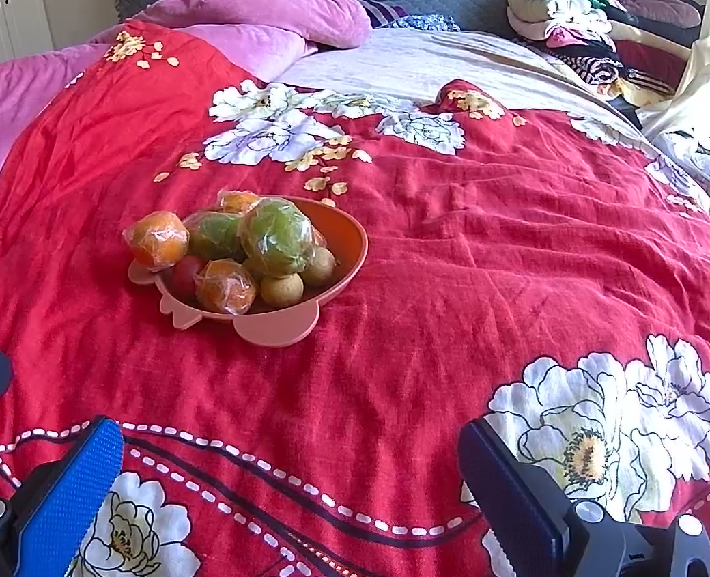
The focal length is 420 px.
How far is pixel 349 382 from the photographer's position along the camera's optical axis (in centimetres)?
21.0

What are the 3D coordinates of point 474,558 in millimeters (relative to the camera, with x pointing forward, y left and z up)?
(145, -55, -111)

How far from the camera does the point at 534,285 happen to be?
258 millimetres

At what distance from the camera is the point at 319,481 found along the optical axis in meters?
0.172

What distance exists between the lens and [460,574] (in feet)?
0.463

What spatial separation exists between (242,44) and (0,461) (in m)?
0.730

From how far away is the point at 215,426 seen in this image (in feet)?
0.640

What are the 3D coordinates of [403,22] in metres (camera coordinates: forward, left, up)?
(1.558, -0.253, 1.155)

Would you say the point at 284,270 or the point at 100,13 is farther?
the point at 100,13

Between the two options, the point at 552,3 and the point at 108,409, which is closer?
the point at 108,409

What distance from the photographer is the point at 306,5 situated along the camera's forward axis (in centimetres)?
87.2

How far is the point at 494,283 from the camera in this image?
0.843ft

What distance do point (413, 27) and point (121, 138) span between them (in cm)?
158.1

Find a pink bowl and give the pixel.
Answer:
[349,259]

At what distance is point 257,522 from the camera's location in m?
0.156

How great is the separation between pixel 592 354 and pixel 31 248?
0.439 metres

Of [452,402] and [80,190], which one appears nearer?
[452,402]
